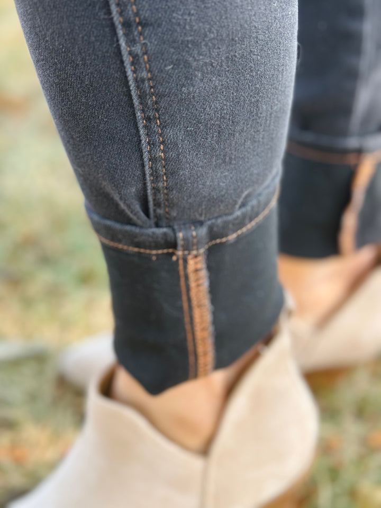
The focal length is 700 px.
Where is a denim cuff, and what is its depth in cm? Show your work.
Location: (191, 291)
Opposite edges: (115, 350), (275, 226)
Size in pixels = √((275 − 115)² + (350 − 226)²) = 202 px
Real size ≈ 13.2 cm
Depth = focal length × real size / size in pixels = 700 × 13.2 / 202 = 45.7 cm
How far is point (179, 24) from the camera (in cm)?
35.3
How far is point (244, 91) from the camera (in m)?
0.381
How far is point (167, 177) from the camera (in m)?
0.395
